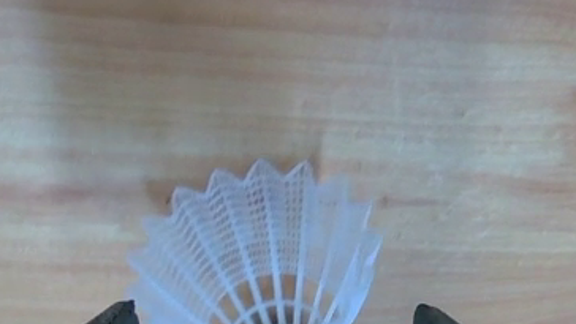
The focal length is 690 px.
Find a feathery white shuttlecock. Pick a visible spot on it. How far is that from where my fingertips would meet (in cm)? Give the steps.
Where the fingertips would meet: at (275, 317), depth ≈ 14.9 cm
Feathery white shuttlecock: at (252, 263), depth ≈ 19.8 cm
Forward = object depth - fingertip depth = 19.8 - 14.9 = 4.9 cm
Right of the fingertips ≈ -0.7 cm
Down from the fingertips ≈ -1.0 cm
Distance = √(forward² + right² + down²) = √(4.9² + (-0.7)² + (-1.0)²) = 5.0 cm
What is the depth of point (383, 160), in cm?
19.7
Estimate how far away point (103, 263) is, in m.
0.20
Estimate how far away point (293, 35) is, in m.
0.17
